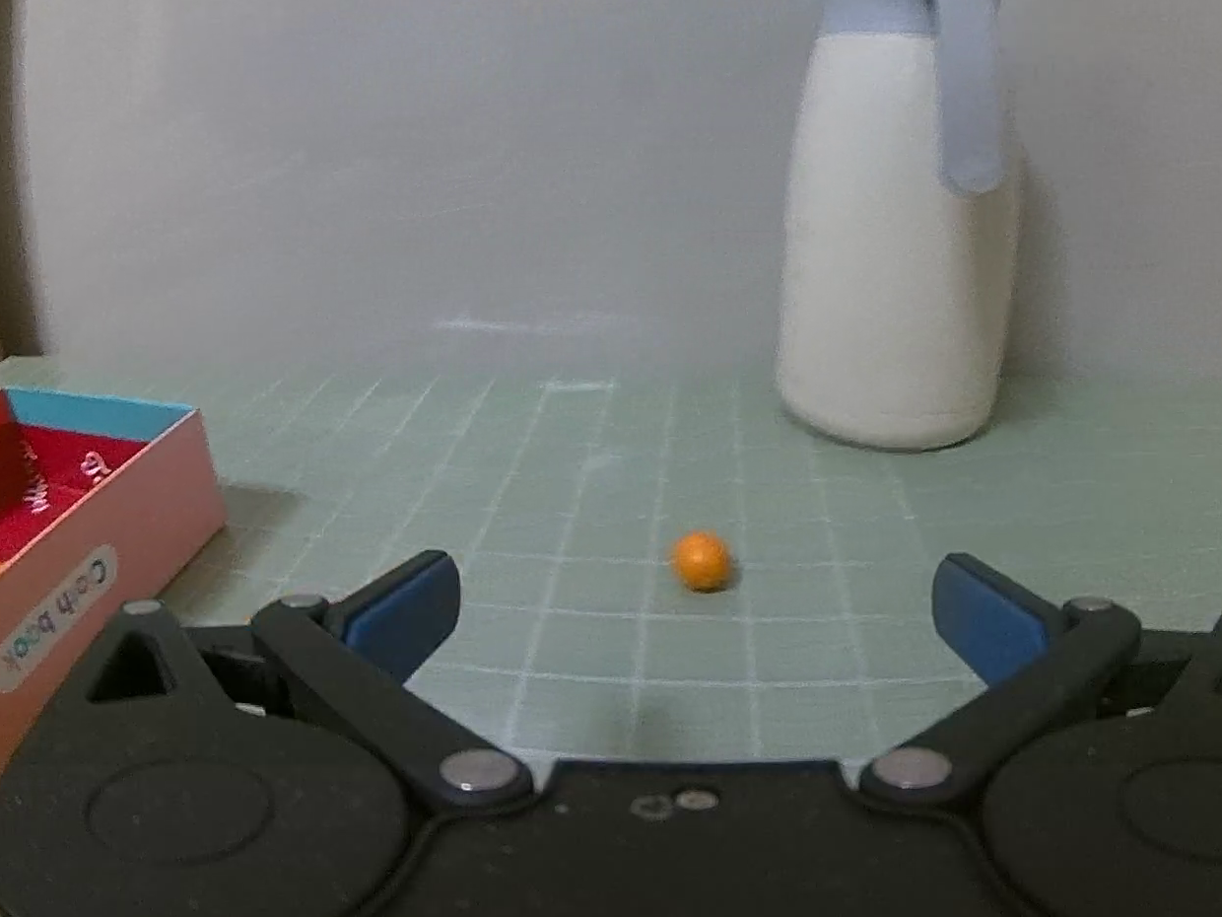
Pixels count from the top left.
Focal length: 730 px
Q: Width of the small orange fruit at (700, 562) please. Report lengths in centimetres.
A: I'd estimate 2.3 cm.
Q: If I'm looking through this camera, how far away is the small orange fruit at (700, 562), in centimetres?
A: Depth: 26.3 cm.
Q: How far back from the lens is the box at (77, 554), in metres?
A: Somewhere near 0.183 m.
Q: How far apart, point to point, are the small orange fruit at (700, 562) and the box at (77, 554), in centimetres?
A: Around 23.3 cm.
